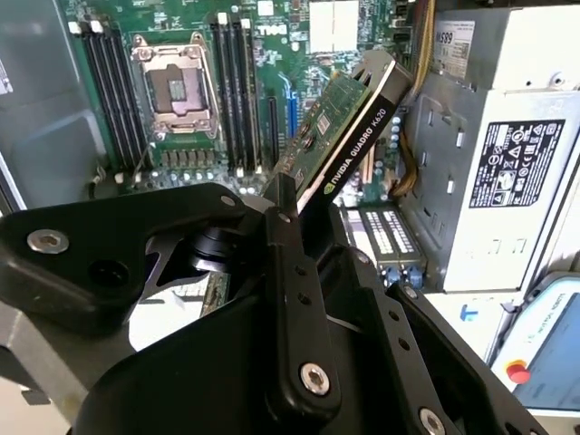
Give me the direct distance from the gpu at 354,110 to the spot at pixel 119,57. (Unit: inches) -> 12.0
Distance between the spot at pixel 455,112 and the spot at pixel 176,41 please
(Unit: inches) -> 10.2
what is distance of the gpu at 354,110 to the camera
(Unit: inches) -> 5.2
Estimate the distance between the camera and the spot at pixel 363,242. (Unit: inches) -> 14.4
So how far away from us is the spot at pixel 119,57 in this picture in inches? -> 13.5
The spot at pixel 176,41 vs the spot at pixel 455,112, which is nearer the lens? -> spot at pixel 455,112
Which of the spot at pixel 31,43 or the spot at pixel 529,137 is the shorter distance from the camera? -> spot at pixel 529,137
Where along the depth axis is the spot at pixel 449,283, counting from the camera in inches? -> 11.9
